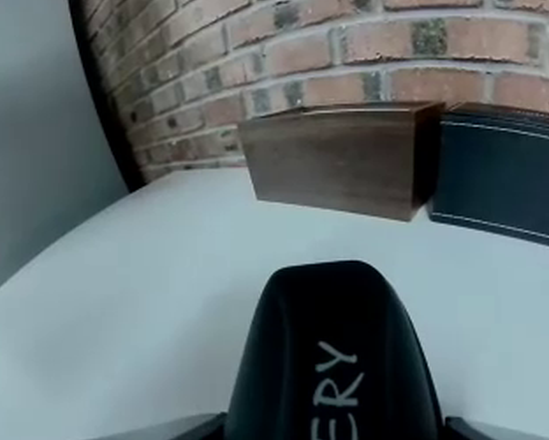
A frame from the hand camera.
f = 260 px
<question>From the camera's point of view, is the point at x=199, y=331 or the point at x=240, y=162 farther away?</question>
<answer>the point at x=240, y=162</answer>
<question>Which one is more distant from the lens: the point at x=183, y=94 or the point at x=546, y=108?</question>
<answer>the point at x=183, y=94</answer>
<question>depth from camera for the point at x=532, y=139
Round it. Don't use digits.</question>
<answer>five inches</answer>
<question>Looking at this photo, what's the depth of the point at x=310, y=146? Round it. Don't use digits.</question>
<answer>eleven inches</answer>
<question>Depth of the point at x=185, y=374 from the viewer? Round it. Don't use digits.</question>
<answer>six inches</answer>
